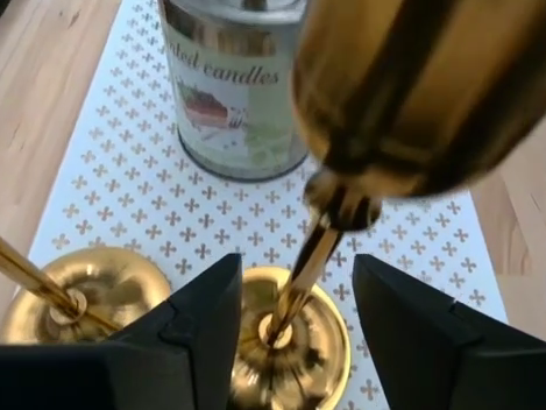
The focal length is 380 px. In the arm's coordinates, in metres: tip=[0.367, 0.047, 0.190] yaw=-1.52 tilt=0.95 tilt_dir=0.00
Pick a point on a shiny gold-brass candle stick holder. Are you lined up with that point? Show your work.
Shiny gold-brass candle stick holder: at (101, 285)
Where the gripper would land if lowered vertically: (286, 320)
Error right in the picture ≈ -0.073 m
Error up in the picture ≈ 0.014 m
Picture right, in the arm's axes = (cos(yaw), sin(yaw)) = (cos(-1.52), sin(-1.52)) = (0.051, -0.999)
Picture up, in the arm's axes = (-sin(yaw), cos(yaw)) = (0.999, 0.051)
Move = error right × picture right + error up × picture up = -0.073 × (0.051, -0.999) + 0.014 × (0.999, 0.051) = (0.010, 0.074) m
New position = tip + move = (0.367, 0.047) + (0.010, 0.074) = (0.377, 0.121) m
Distance to move = √(0.010² + 0.074²) = 0.075 m
Lined up (within 0.02 m)? 0.075 ≥ 0.02, so no
